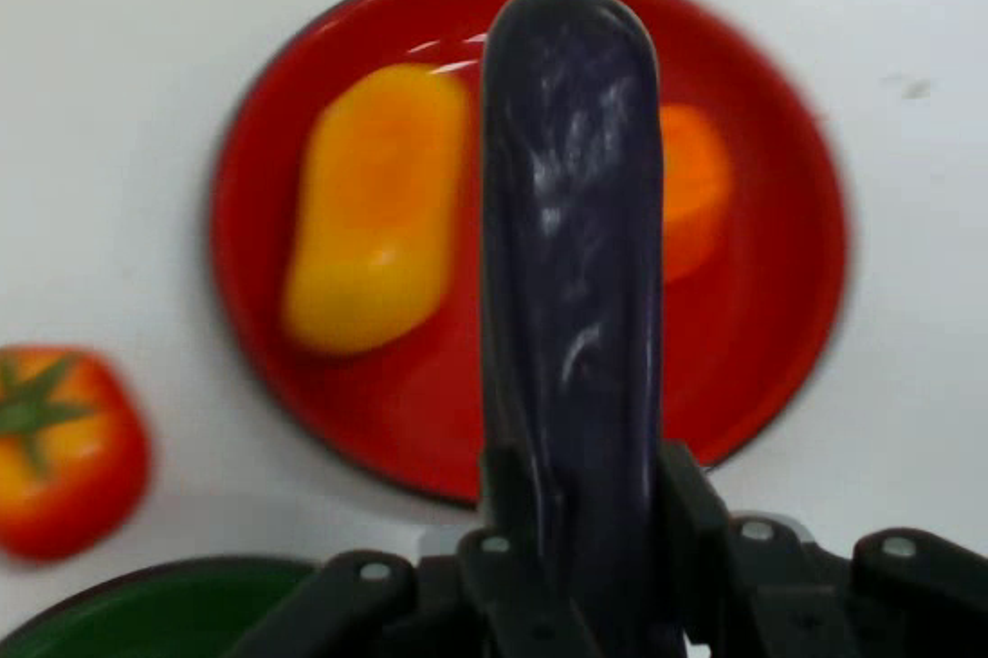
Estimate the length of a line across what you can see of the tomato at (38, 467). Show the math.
True span ≈ 7.9 cm
Edges: (38, 347), (38, 561)
Apparent span = 561 - 347 = 214 px
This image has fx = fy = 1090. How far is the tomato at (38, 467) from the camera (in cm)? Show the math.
Depth = focal length × true span / apparent span = 1090 × 7.9 / 214 = 40.2 cm
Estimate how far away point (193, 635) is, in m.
0.360
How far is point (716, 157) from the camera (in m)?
0.415
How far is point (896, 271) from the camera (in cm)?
45.2
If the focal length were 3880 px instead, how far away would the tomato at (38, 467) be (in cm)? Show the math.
Depth = focal length × true span / apparent span = 3880 × 7.9 / 214 = 143.2 cm
